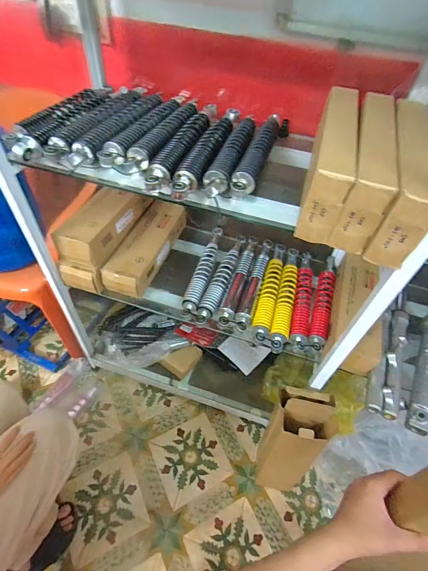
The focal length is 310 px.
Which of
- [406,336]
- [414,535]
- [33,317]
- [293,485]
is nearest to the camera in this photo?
[414,535]

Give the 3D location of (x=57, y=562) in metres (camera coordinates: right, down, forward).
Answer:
(-0.420, 0.742, 0.825)

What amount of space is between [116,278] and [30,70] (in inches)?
22.28

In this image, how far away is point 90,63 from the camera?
2.406ft

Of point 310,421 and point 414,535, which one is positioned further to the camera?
point 310,421

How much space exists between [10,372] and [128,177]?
982mm

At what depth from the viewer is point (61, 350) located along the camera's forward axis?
1.224m

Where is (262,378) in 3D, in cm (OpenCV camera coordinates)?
(16.9, 32.4, 107.3)

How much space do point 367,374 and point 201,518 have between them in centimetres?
65.5

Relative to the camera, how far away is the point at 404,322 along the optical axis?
2.539ft

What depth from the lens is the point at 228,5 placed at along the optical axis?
726 mm

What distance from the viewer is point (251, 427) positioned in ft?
3.566

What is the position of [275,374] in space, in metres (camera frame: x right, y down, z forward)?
(0.213, 0.310, 1.073)

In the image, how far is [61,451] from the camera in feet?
2.191

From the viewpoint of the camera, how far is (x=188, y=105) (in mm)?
715

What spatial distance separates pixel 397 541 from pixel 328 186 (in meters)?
0.460

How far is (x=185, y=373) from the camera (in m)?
1.085

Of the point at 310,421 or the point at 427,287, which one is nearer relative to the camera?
the point at 310,421

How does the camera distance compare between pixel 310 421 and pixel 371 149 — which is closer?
pixel 371 149

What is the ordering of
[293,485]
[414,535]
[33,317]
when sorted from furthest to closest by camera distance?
[33,317] → [293,485] → [414,535]

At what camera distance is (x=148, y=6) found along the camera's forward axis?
2.432 feet

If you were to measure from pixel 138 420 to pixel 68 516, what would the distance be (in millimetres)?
308

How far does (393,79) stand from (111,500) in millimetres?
1301
